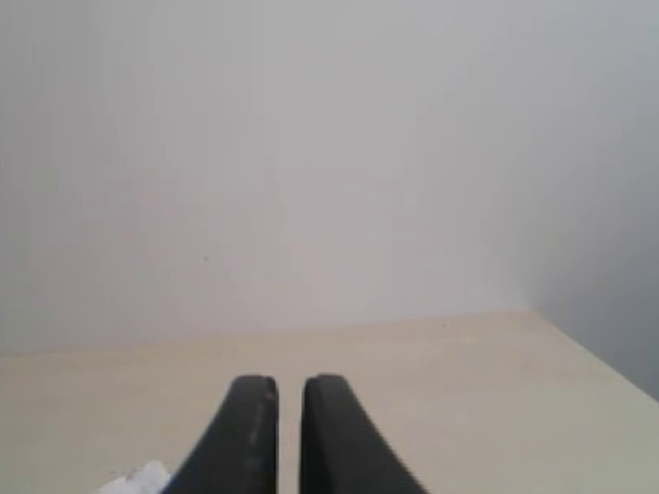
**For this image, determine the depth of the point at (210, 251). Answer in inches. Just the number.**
27.8

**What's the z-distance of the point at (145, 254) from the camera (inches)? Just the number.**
27.3

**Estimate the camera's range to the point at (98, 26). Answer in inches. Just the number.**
24.2

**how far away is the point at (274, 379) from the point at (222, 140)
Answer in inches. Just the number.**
8.2

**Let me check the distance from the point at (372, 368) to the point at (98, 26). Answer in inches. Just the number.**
14.4

